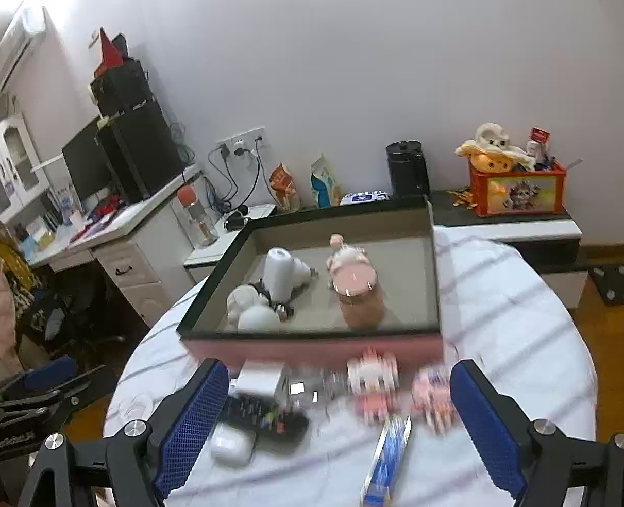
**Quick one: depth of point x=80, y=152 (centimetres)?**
133.2 cm

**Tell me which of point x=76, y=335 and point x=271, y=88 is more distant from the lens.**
point x=76, y=335

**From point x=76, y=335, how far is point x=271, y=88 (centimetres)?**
158.9 cm

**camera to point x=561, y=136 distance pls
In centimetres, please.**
87.6 cm

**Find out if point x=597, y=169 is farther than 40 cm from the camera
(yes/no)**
yes

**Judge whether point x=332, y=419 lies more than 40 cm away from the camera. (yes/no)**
no

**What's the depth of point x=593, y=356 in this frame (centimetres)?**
73.8 cm

